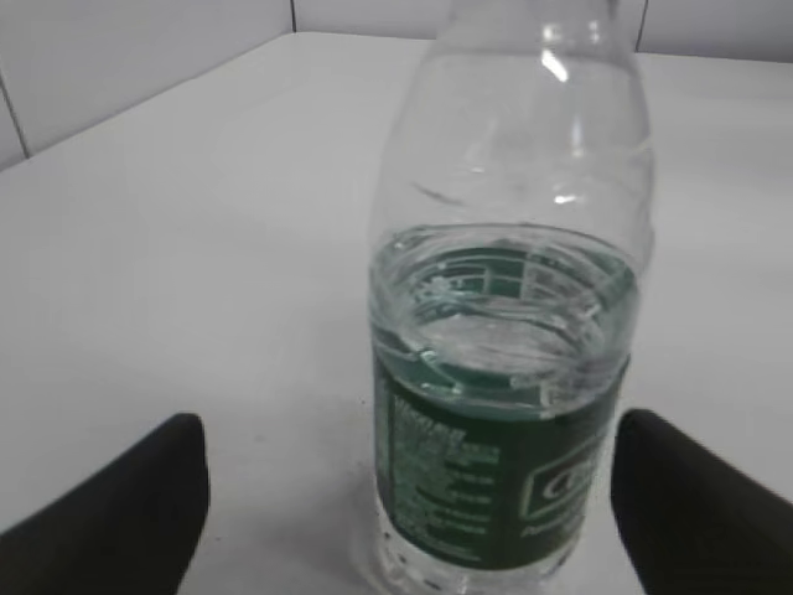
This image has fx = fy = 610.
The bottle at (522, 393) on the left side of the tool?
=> No
